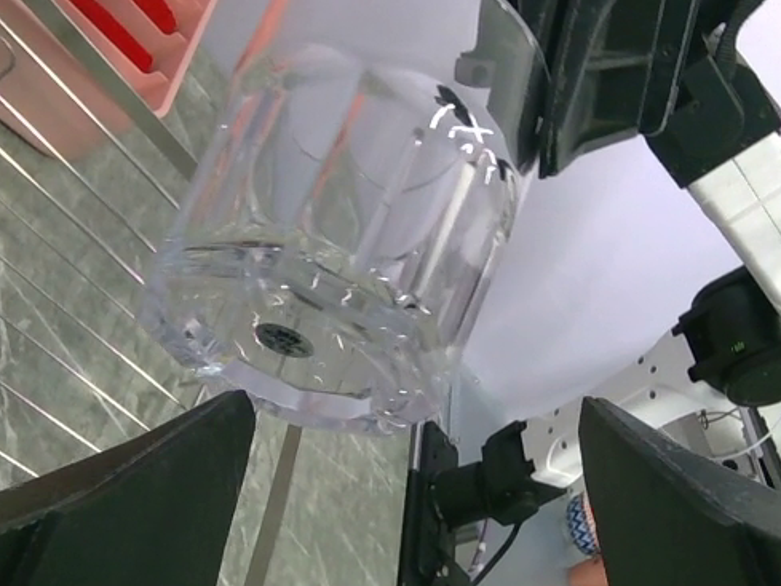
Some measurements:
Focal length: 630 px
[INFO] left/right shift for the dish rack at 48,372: 0.221 meters left
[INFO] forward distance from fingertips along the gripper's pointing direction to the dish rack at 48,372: 0.126 meters
